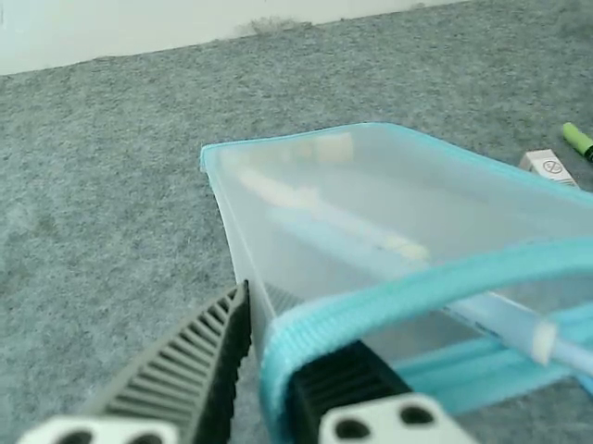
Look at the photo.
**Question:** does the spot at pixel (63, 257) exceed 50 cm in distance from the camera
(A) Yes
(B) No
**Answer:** B

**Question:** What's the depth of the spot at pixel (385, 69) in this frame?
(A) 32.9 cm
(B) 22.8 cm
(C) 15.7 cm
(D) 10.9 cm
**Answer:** A

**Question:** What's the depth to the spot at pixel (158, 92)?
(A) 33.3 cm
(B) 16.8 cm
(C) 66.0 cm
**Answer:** A

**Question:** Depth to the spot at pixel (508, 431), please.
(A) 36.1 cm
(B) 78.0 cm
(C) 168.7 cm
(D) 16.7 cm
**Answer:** D

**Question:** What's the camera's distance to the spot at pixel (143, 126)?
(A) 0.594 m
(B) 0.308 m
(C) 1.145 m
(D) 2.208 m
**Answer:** B

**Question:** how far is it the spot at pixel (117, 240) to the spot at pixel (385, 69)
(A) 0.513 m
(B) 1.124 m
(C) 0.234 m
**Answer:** C

